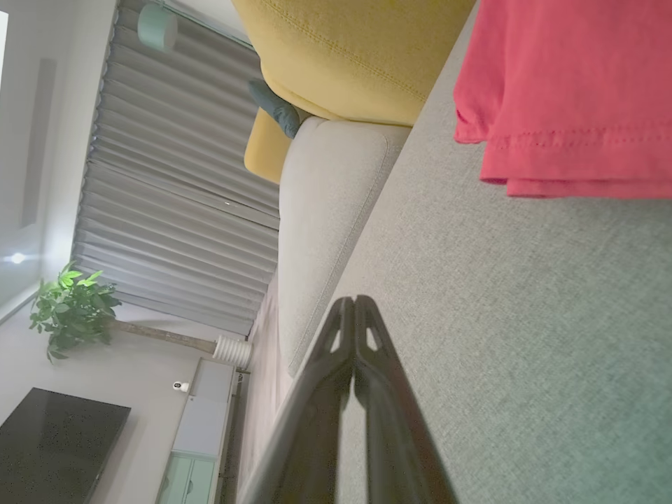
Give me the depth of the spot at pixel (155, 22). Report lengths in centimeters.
Approximately 265.0 centimeters.
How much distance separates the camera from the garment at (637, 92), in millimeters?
The camera is 101 millimeters from the garment at (637, 92).
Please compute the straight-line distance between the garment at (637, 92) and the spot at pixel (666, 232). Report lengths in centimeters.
4.9 centimeters
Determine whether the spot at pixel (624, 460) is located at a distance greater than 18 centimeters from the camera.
no
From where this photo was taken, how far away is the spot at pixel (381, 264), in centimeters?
The depth is 30.9 centimeters.
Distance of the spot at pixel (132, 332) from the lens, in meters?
Looks like 3.334 meters.
